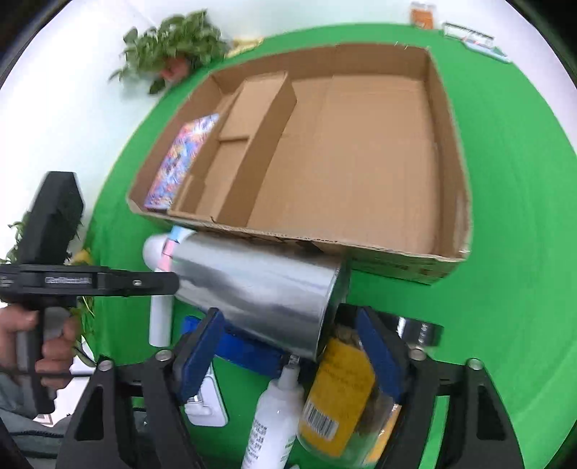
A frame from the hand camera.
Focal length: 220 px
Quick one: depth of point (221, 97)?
About 38.0 cm

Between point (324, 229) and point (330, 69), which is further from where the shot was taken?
Point (330, 69)

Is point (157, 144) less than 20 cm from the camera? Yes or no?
No

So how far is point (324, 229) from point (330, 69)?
About 29.0 cm

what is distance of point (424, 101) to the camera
About 21.5 cm

